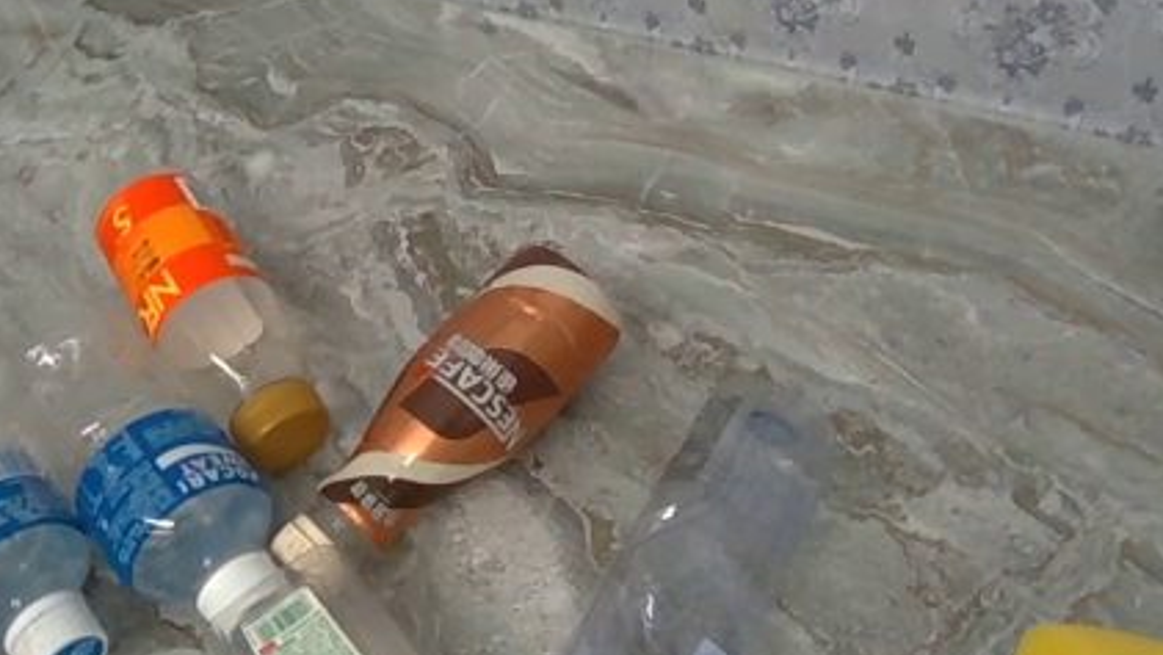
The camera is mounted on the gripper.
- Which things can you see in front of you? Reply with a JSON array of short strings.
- ["brown Nescafe bottle", "clear bottle with orange label and gold cap", "two bottles with blue labels and white caps", "clear bottle with a green and white label", "clear bluish plastic bottle", "yellow object at the edge", "marble-patterned surface", "floral-patterned strip"]
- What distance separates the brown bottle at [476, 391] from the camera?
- 0.418 metres
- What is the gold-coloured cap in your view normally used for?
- It is used to close a bottle so that the contents don't spill.
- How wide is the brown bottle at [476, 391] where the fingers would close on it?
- 0.057 metres
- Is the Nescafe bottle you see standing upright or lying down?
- Lying down
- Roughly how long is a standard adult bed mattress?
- About 2 metres
